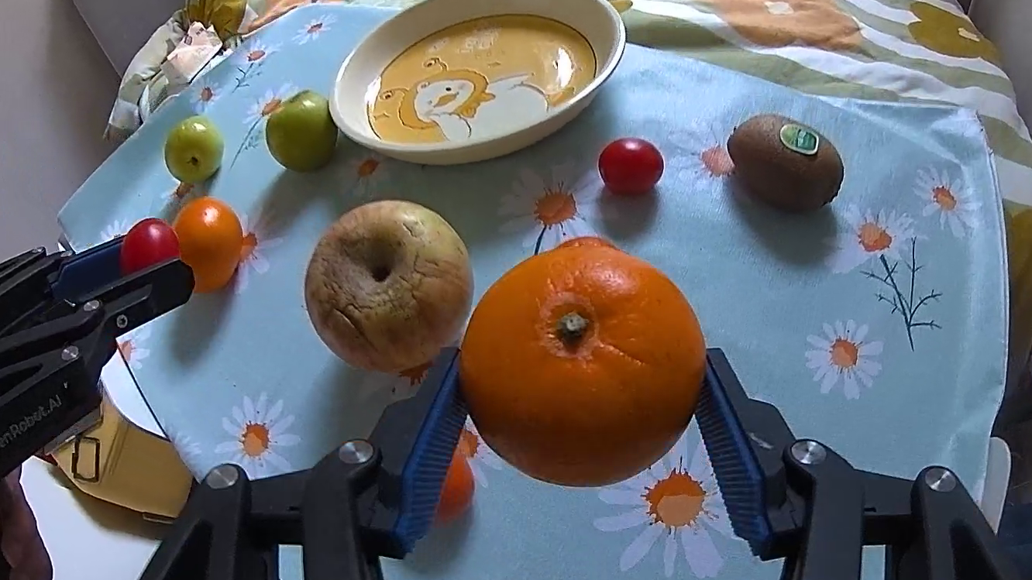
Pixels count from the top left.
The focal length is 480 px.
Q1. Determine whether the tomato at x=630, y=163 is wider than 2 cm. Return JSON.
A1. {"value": true}

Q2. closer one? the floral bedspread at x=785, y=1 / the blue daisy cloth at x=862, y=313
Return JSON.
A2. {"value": "blue daisy cloth"}

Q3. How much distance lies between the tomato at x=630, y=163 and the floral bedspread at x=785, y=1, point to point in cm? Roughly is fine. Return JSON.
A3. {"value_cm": 66}

